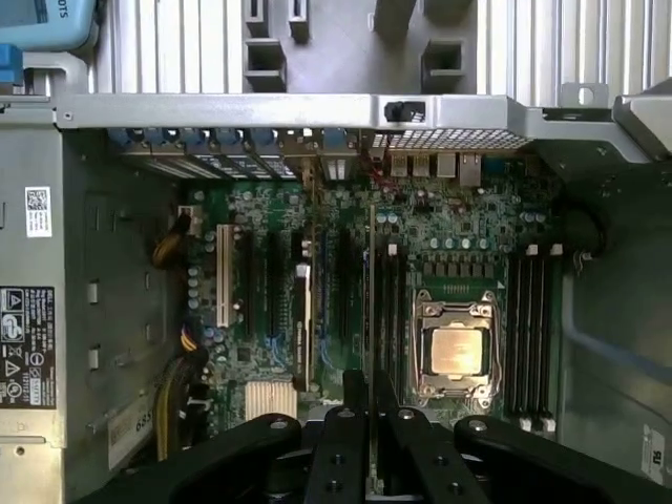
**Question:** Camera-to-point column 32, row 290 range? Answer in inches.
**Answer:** Estimated at 8.3 inches.

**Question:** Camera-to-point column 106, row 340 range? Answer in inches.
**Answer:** Estimated at 9.9 inches.

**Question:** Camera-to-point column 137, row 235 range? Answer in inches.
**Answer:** Estimated at 11.3 inches.

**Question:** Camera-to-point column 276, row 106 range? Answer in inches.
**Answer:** Estimated at 7.9 inches.

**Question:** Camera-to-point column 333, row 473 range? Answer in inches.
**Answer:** Estimated at 3.1 inches.

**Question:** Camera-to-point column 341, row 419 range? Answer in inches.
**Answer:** Estimated at 4.2 inches.

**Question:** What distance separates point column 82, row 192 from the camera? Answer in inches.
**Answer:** 8.9 inches.

